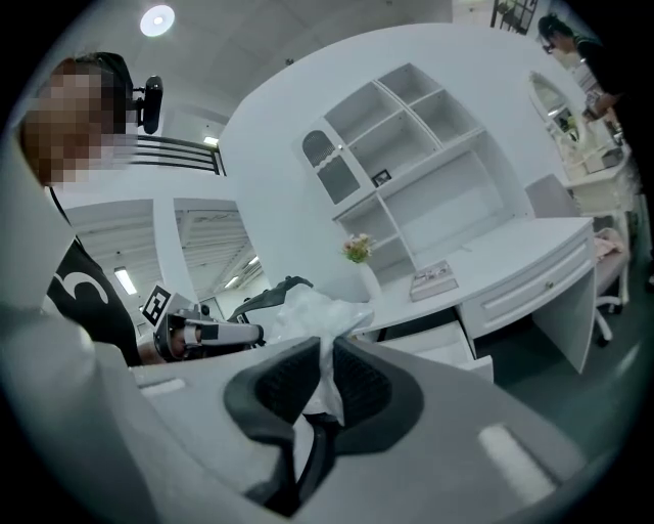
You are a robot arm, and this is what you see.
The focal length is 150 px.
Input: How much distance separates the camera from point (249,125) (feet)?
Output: 4.9 ft.
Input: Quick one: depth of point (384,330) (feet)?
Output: 2.5 ft.
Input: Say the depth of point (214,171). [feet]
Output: 6.2 ft.
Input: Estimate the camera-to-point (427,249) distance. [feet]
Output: 3.0 ft.
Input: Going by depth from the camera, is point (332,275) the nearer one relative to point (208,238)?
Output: Yes.
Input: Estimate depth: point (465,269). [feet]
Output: 1.7 ft.
